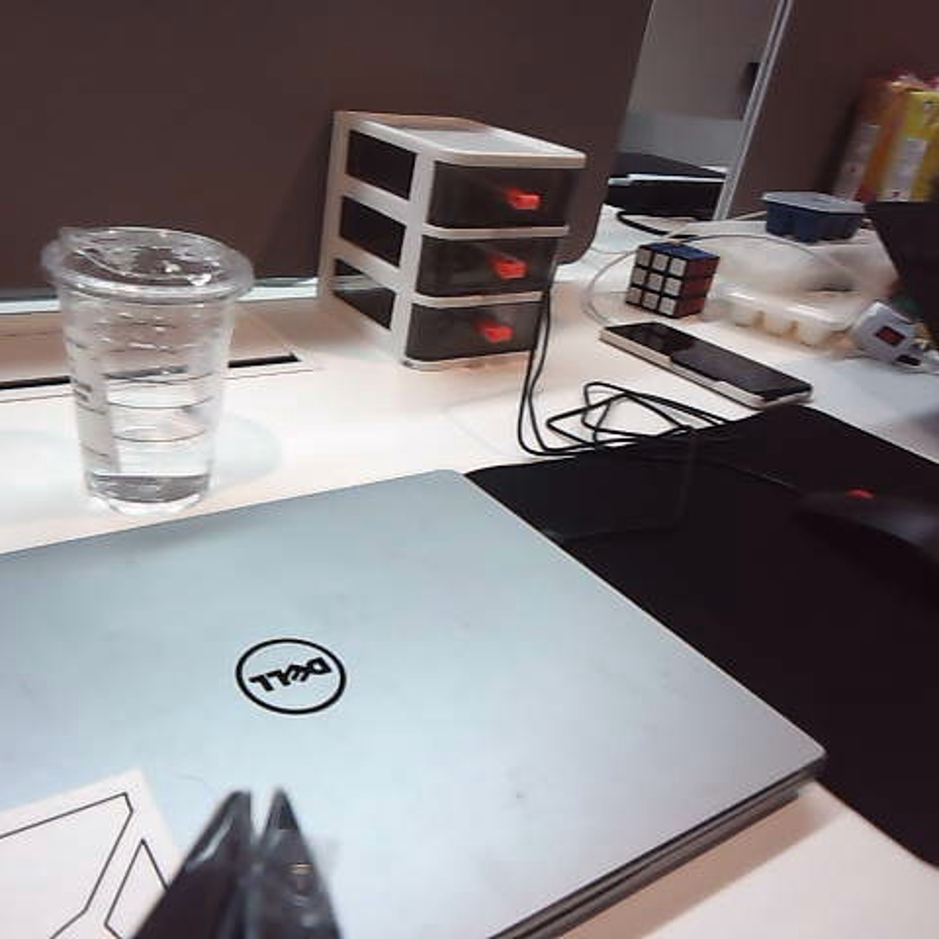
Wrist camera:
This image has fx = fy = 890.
If the arm slides the cup to the right in the image, does that move it away from or toward the laptop?
toward
Suppose a calibration error shifted a marker from the cup to the laptop. In which direction is the shift, right or left?
right
Sweeping a ruler's edge bottom-to-top across the picture, which object does it meet first, the laptop or the cup?
the laptop
